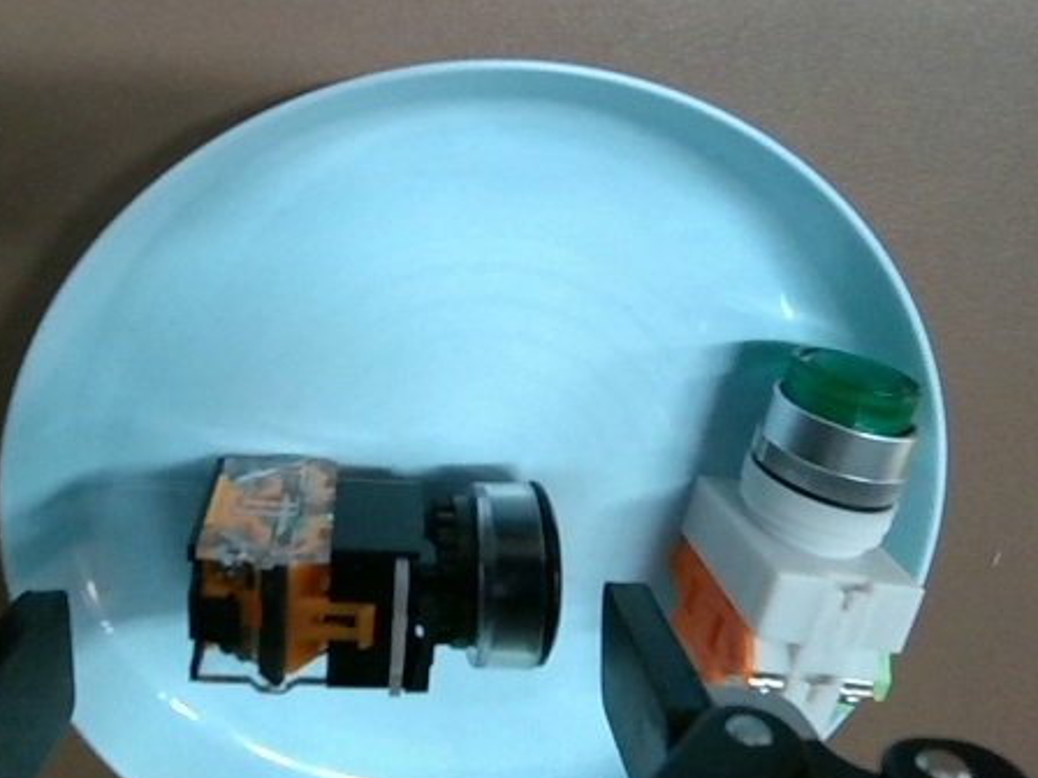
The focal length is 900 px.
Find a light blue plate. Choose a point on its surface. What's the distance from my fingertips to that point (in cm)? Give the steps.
Where the fingertips would meet: at (342, 606), depth ≈ 16.4 cm
Light blue plate: at (547, 274), depth ≈ 17.8 cm
Forward = object depth − fingertip depth = 17.8 − 16.4 = 1.4 cm
Right of the fingertips ≈ 4.0 cm
Down from the fingertips ≈ -6.1 cm
Straight-line distance = √(forward² + right² + down²) = √(1.4² + 4.0² + (-6.1)²) = 7.4 cm
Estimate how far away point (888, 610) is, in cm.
16.5
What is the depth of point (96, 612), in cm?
18.7
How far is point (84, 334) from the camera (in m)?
0.169
